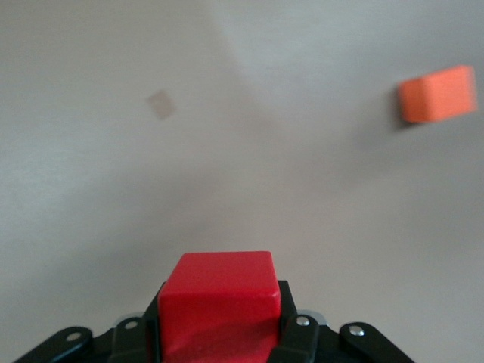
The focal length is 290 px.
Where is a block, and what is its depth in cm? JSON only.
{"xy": [219, 299], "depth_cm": 12.1}
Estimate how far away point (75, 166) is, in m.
0.343
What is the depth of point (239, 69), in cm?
33.3
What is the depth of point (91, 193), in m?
0.352
